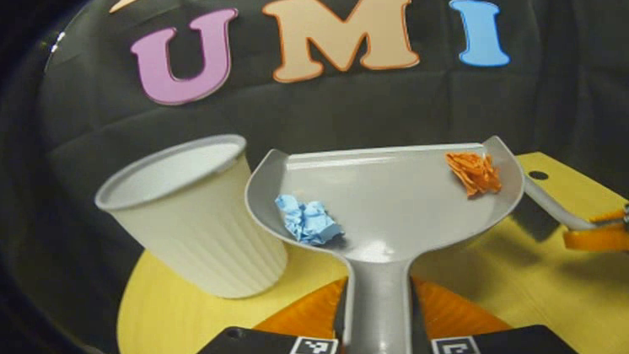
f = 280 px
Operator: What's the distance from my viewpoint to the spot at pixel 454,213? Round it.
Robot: 15 cm.
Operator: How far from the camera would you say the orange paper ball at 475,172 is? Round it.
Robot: 16 cm.
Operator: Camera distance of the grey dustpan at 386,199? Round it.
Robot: 18 cm.
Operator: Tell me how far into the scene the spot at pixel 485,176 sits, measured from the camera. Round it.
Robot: 15 cm.
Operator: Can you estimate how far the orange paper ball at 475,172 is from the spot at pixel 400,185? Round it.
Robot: 5 cm.
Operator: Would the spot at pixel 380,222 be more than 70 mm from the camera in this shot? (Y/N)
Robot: Y.
